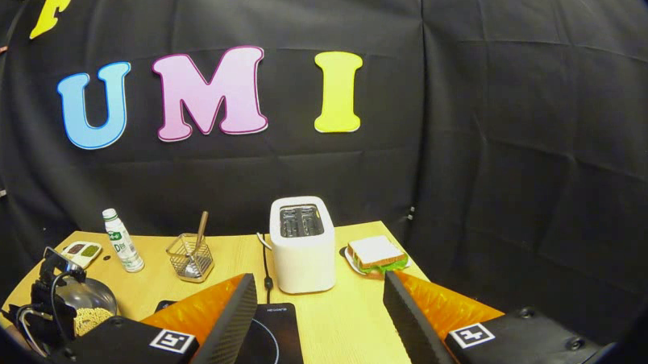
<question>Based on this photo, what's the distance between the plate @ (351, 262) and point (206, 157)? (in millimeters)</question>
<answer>~577 millimeters</answer>
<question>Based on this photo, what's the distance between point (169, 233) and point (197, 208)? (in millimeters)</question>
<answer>~179 millimeters</answer>
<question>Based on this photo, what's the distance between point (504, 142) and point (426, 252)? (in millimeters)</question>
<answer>~626 millimeters</answer>
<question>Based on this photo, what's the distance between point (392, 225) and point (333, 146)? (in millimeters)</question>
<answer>~491 millimeters</answer>
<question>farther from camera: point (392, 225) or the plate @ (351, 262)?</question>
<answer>point (392, 225)</answer>
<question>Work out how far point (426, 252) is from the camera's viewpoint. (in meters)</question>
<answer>~1.048 meters</answer>
